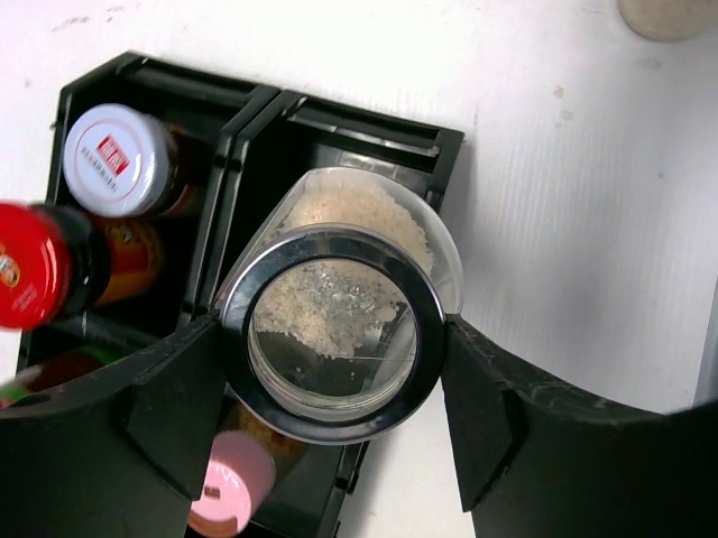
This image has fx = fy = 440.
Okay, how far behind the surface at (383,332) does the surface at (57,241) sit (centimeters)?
Around 8.1 centimeters.
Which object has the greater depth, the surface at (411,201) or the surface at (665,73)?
The surface at (665,73).
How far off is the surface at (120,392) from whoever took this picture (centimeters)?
Around 8.0 centimeters.
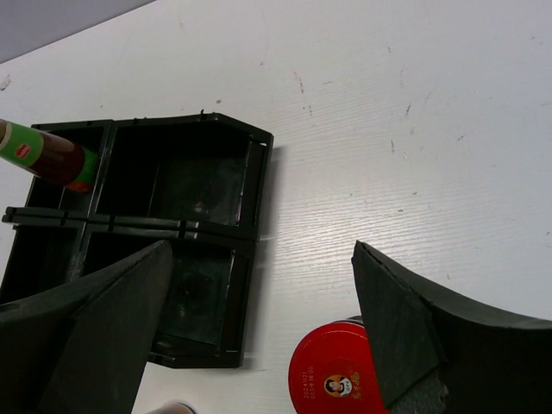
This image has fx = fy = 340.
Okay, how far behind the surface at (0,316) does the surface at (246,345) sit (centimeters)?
Around 28.5 centimeters.
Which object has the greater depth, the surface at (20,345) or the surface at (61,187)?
The surface at (61,187).
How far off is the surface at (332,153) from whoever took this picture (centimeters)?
Around 37.1 centimeters.
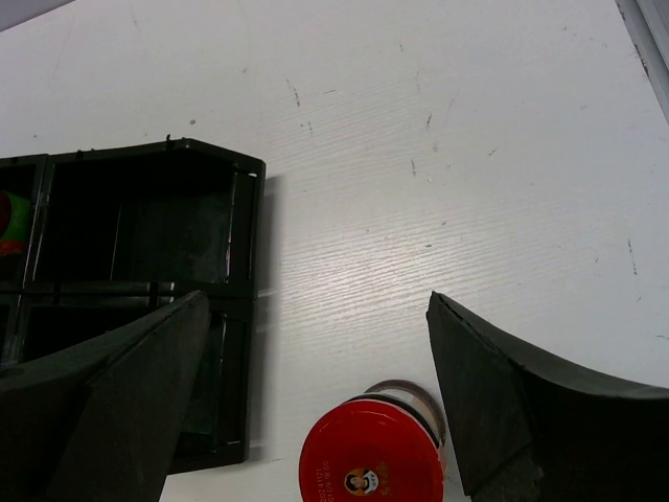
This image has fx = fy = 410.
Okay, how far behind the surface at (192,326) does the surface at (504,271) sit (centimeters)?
Around 17.7 centimeters.
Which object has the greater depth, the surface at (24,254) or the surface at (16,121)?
The surface at (16,121).
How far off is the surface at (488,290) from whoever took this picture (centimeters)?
Around 31.0 centimeters.
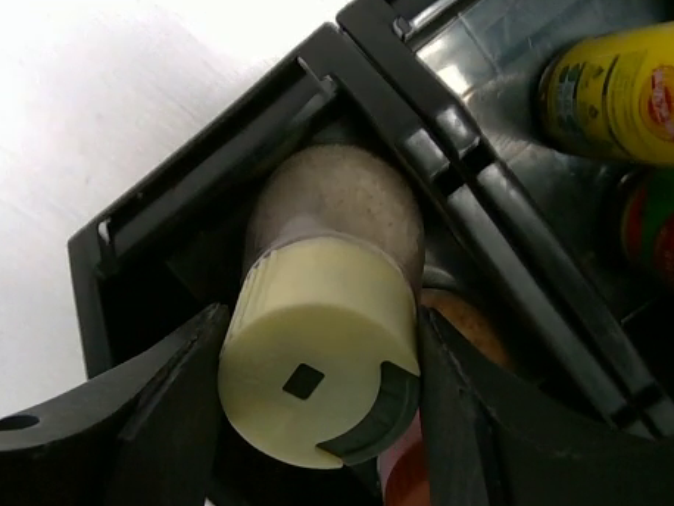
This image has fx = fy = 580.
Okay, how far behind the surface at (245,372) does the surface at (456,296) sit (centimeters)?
Around 10.8 centimeters.
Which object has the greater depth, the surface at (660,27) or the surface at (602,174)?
The surface at (602,174).
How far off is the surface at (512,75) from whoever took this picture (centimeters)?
Around 21.8 centimeters.
